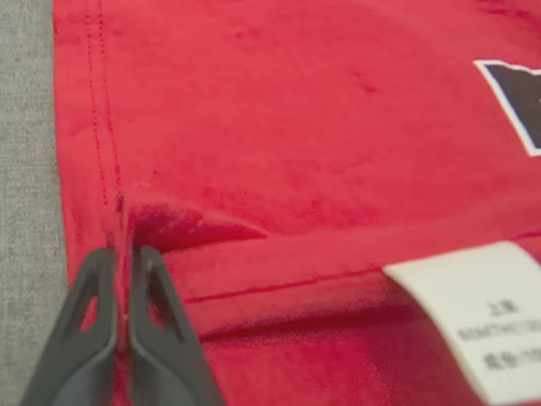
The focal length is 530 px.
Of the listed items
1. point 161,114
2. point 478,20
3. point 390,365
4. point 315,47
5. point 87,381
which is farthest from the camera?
point 478,20

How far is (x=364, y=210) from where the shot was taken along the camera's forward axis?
0.159 m

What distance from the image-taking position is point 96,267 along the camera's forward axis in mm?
91

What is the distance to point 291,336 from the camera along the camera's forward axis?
0.421 feet

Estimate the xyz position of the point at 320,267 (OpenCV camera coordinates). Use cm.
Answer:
(1.0, 1.4, 12.1)

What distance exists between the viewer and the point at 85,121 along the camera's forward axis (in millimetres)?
153

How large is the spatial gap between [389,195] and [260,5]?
9.6 centimetres

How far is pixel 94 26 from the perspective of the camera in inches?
7.22

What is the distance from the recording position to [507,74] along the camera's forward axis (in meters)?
0.217

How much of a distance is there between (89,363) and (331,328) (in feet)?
0.239

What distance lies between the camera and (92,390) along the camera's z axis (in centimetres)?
6.8

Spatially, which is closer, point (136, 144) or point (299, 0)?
point (136, 144)

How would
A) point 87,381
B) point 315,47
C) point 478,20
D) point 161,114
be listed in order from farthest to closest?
point 478,20 → point 315,47 → point 161,114 → point 87,381

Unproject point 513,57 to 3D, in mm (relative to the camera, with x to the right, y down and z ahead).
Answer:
(85, -53, 225)

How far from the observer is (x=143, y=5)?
0.198m

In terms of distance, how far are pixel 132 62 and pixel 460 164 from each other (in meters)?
0.107

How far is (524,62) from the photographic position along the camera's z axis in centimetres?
22.4

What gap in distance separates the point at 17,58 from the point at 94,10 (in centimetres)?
3.6

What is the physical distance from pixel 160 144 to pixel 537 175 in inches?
4.45

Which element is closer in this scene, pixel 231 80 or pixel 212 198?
pixel 212 198

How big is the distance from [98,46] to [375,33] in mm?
102

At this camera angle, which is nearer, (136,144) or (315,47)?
(136,144)

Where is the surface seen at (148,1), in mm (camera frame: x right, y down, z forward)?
(-46, -78, 201)
